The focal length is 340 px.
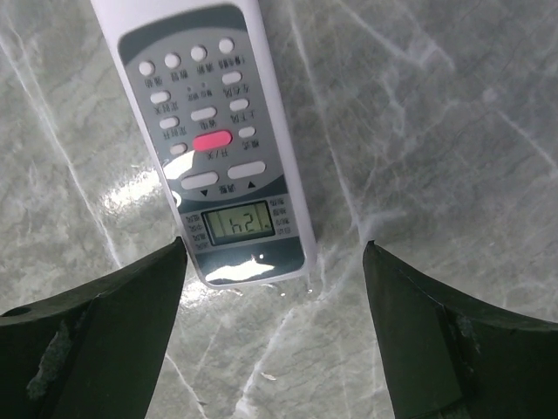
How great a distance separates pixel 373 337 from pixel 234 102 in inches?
5.27

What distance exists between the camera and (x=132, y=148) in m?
0.15

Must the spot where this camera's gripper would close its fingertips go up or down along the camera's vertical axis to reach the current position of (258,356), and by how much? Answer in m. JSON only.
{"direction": "down", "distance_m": 0.063}

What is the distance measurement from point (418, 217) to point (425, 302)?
0.236 feet

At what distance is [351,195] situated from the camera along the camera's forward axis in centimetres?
14.7

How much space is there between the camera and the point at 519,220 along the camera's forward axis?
0.482 feet

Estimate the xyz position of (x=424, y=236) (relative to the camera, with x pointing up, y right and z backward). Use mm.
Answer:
(-13, 62, -153)

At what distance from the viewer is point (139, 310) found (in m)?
0.10

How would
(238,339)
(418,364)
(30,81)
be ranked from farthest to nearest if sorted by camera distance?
(238,339)
(30,81)
(418,364)

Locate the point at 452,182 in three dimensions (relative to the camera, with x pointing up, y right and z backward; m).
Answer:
(0.011, 0.070, -0.142)

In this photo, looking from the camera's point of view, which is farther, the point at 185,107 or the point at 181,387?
the point at 181,387

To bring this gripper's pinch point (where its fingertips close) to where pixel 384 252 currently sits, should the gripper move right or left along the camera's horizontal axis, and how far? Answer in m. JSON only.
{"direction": "right", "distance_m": 0.043}

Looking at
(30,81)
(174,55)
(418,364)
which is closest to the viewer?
(418,364)

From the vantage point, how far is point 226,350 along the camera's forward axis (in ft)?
0.61

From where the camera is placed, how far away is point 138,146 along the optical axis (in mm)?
145

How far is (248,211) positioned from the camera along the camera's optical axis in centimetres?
13.6

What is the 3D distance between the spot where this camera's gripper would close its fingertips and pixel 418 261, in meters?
0.07

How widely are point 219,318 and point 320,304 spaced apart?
53 millimetres

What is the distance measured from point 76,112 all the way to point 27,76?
0.87 inches

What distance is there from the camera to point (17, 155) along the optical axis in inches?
5.93

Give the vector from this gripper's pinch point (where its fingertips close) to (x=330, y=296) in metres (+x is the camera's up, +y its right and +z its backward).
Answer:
(-0.025, 0.027, -0.019)

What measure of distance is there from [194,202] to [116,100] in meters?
0.05

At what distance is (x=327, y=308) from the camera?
0.562 feet

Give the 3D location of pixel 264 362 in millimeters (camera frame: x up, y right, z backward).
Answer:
(-85, -12, -188)

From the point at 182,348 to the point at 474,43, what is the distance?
19.7 centimetres

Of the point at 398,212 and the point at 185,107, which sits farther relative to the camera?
the point at 398,212

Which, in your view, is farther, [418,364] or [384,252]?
[384,252]
